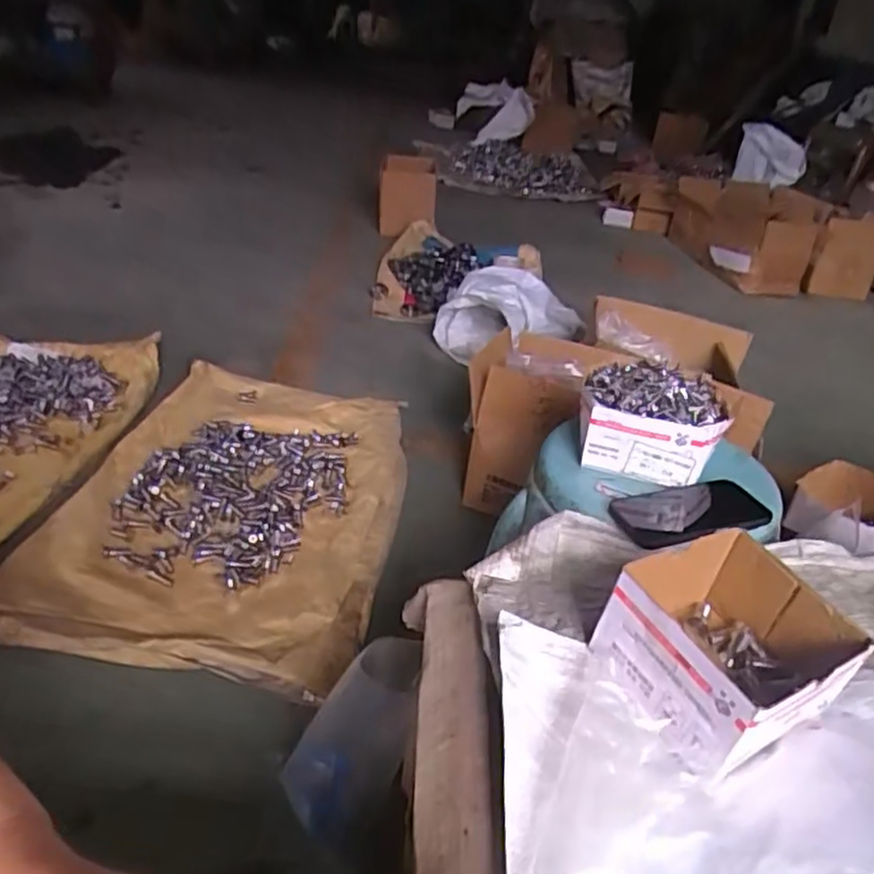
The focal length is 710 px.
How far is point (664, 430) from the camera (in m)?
0.788
